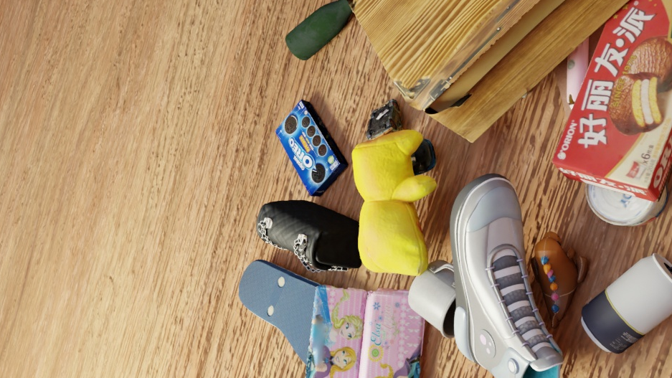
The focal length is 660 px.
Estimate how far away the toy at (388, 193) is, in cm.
88.4
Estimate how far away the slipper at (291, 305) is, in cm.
104.2
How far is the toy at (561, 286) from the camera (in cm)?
78.0
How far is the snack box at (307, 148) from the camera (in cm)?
110.0
